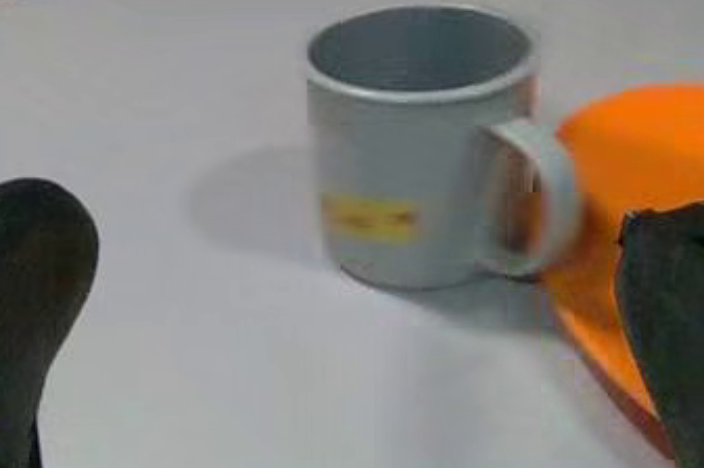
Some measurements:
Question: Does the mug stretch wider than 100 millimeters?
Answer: no

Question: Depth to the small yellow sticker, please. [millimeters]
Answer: Maybe 298 millimeters.

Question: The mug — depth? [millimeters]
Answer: It's roughly 273 millimeters from the lens.

